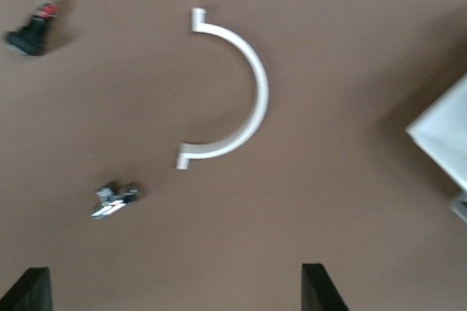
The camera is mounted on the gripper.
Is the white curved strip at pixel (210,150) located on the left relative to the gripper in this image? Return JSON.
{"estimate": false}
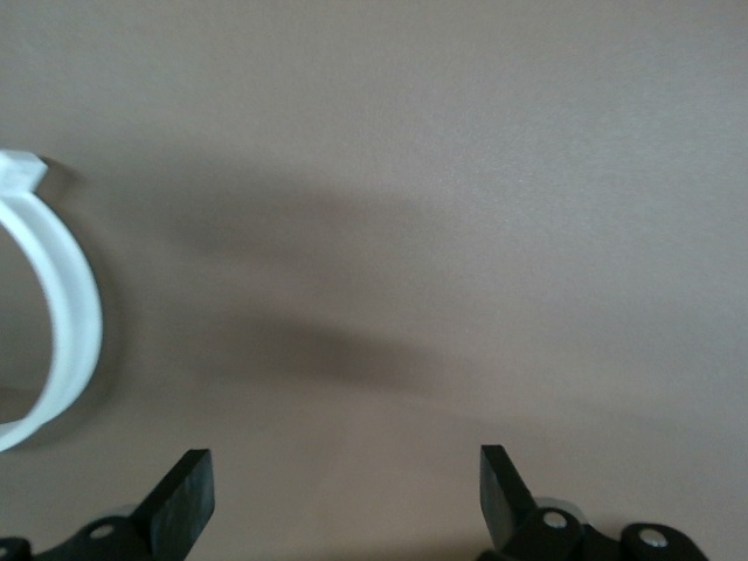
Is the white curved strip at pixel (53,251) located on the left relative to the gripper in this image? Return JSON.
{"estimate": true}
